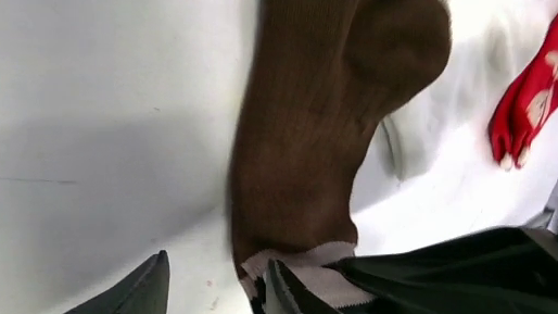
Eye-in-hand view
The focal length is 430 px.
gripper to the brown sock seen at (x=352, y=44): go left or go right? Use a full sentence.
Measured against the claw, the brown sock seen at (x=352, y=44) lies right.
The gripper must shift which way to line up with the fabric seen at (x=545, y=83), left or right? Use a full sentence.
To grasp the fabric seen at (x=545, y=83), the jaws have to slide right.
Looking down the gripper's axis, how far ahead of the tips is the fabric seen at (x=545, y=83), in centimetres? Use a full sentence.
Projected onto the approach axis, the distance from the fingertips to the fabric seen at (x=545, y=83) comes to 20.9 centimetres.
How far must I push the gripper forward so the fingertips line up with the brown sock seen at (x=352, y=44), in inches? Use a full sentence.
In the gripper's forward direction, the gap from the tips to the brown sock seen at (x=352, y=44) measures 3.3 inches.
